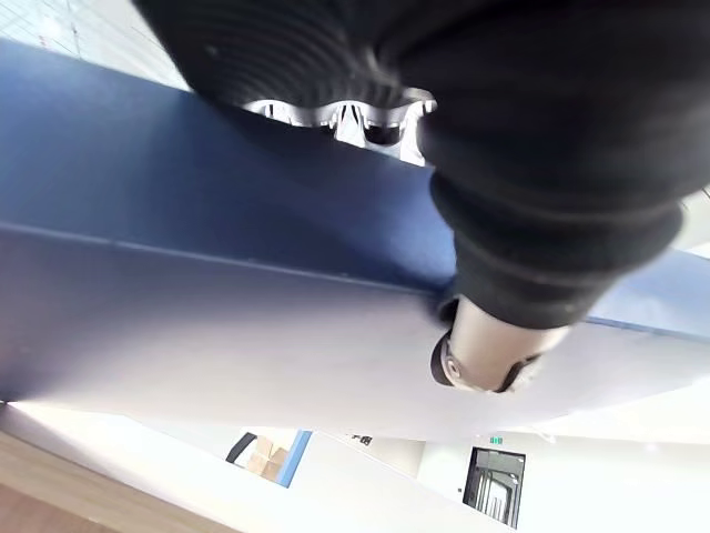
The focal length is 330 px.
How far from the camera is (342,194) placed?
98mm

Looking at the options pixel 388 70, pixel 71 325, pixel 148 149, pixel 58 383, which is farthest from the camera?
pixel 58 383

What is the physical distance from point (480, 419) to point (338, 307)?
196 mm

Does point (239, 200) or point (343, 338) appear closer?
point (239, 200)

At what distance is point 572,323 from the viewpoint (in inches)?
2.97

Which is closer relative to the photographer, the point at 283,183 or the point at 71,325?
the point at 283,183

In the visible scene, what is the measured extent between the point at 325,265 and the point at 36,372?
0.501 ft

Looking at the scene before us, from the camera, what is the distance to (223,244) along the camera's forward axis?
0.09 metres

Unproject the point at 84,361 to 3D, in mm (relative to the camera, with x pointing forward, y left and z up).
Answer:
(141, 117, -36)

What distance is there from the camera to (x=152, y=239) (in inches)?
3.19

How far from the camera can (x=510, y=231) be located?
0.06 m

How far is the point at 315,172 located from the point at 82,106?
55mm

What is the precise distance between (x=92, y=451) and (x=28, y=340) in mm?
92

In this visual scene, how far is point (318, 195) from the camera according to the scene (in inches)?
3.72

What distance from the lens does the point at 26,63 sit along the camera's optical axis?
7.6 centimetres

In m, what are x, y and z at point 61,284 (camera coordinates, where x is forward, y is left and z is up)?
(0.095, 0.086, -0.002)

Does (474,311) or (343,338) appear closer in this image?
(474,311)

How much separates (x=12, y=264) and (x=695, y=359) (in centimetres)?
27.7

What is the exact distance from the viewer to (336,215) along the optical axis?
0.10 meters

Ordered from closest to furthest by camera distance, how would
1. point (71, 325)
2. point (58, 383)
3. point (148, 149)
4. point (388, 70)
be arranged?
point (388, 70)
point (148, 149)
point (71, 325)
point (58, 383)

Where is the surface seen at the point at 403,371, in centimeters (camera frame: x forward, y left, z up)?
(15.1, -1.7, -4.3)

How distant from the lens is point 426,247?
10.4cm

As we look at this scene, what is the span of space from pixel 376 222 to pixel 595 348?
126 mm
